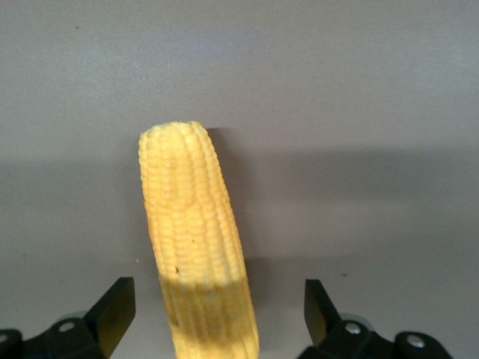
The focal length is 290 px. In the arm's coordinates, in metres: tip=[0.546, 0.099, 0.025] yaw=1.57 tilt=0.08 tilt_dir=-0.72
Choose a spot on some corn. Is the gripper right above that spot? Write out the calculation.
Corn: pixel (191, 226)
Where the gripper would land: (222, 286)
Error right in the picture ≈ -0.011 m
Error up in the picture ≈ 0.041 m
Picture right, in the arm's axes = (cos(yaw), sin(yaw)) = (cos(1.57), sin(1.57)) = (0.001, 1.000)
Picture up, in the arm's axes = (-sin(yaw), cos(yaw)) = (-1.000, 0.001)
Move = error right × picture right + error up × picture up = -0.011 × (0.001, 1.000) + 0.041 × (-1.000, 0.001) = (-0.041, -0.011) m
Goal = tip + move = (0.546, 0.099) + (-0.041, -0.011) = (0.505, 0.088) m
Length of the move = √((-0.041)² + (-0.011)²) = 0.042 m
Lined up (within 0.02 m)? 0.042 ≥ 0.02, so no
